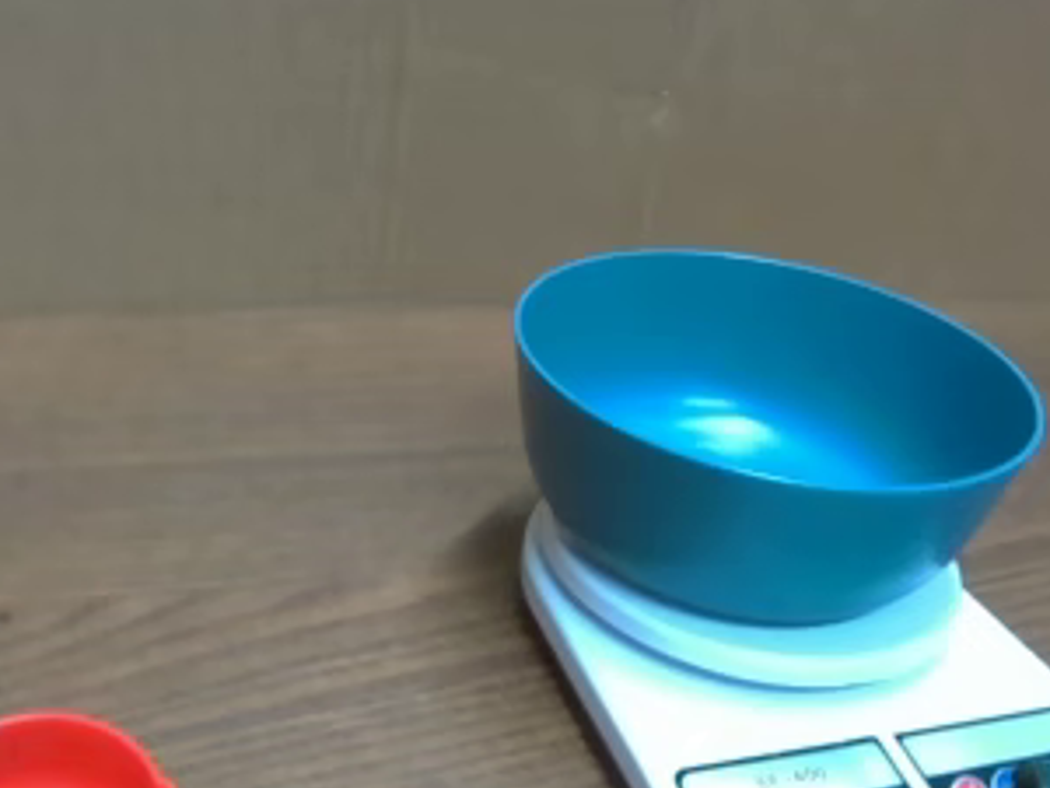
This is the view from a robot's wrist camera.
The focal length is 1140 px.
**the bowl seen at (782, 429), width**
137 mm

**Which is farther from the spot the photo was taken from, the bowl seen at (782, 429) or the scale seen at (820, 744)?**
the bowl

